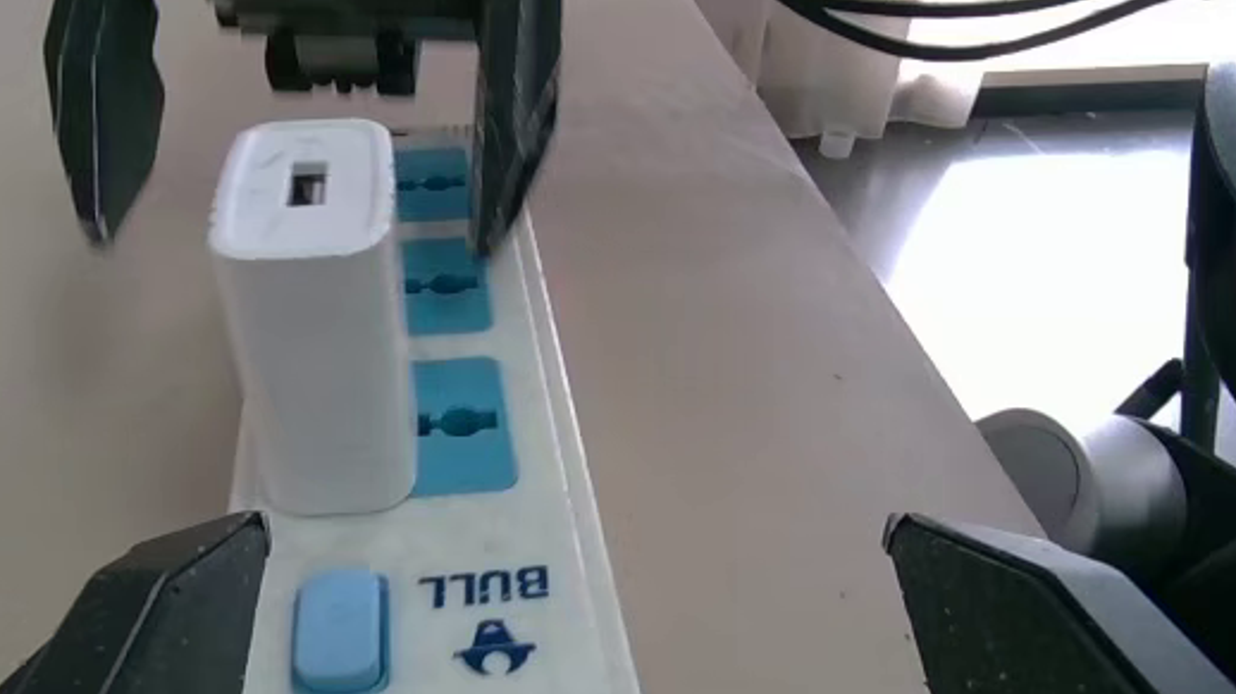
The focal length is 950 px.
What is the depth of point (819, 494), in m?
0.20
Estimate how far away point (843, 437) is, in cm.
21.2
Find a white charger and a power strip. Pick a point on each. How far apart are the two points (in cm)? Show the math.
White charger: pixel (313, 308), depth ≈ 12.0 cm
Power strip: pixel (437, 616), depth ≈ 13.3 cm
Offset in the image plane ≈ 4.4 cm
Depth offset = 13.3 − 12.0 = 1.3 cm
Straight-line distance = √(offset in the image plane² + depth offset²) = √(4.4² + 1.3²) = 4.6 cm
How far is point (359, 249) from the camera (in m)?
0.12
